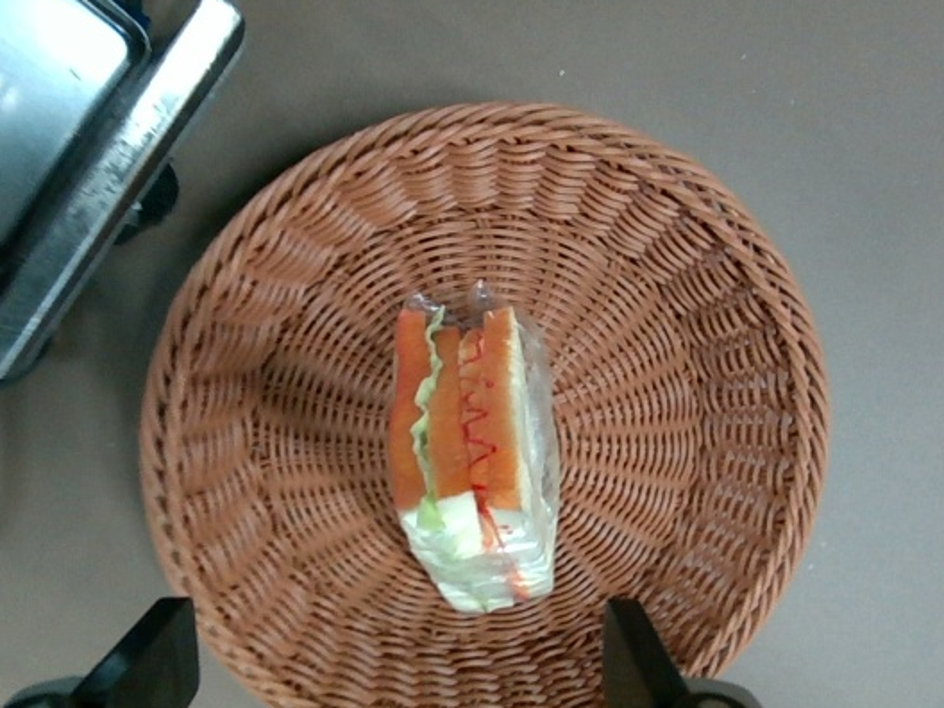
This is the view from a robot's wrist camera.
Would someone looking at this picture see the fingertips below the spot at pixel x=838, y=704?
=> no
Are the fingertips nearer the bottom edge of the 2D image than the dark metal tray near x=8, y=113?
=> yes
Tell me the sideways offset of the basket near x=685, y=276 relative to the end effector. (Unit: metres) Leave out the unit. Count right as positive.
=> +0.116
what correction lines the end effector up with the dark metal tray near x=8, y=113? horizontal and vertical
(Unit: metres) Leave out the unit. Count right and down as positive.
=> (-0.149, -0.136)
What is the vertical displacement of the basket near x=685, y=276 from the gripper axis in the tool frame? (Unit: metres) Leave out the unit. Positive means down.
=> -0.078
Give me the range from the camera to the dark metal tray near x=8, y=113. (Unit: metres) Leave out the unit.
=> 0.248
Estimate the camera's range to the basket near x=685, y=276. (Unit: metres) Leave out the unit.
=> 0.312
